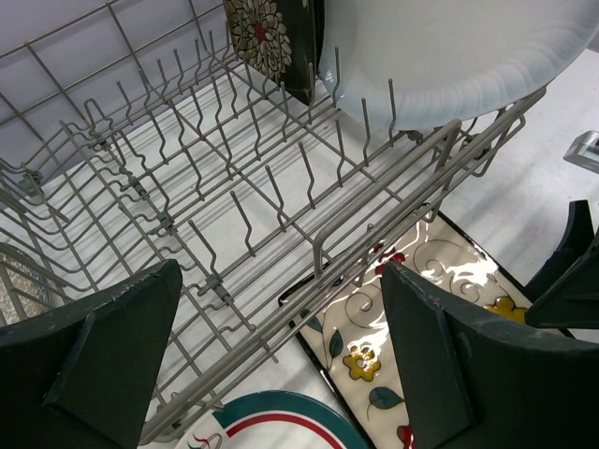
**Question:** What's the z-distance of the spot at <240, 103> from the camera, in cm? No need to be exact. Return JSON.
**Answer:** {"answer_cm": 56}

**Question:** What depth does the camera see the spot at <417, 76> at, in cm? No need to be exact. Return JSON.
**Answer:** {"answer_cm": 39}

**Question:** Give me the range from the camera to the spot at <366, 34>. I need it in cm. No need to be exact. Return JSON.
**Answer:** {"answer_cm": 42}

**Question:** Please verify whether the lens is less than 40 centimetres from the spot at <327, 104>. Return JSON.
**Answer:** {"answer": false}

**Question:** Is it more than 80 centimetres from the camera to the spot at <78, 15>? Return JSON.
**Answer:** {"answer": false}

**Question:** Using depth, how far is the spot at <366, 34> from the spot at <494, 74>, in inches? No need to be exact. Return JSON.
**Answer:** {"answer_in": 6}

